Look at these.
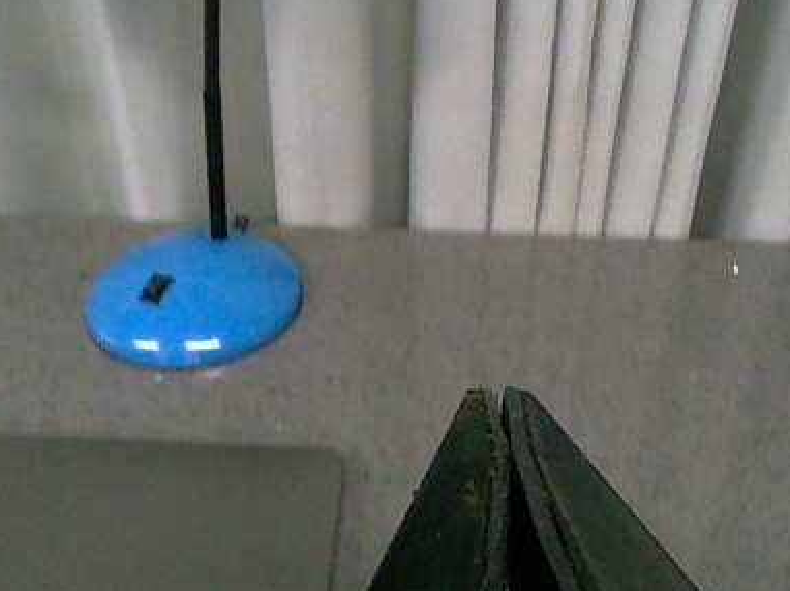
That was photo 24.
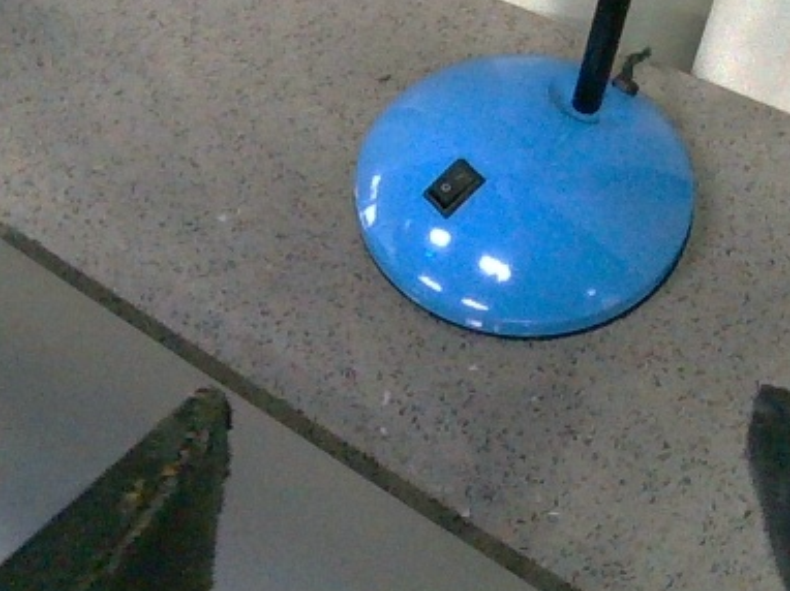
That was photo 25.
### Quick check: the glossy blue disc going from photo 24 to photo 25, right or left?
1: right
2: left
1

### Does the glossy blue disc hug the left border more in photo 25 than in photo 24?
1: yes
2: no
2

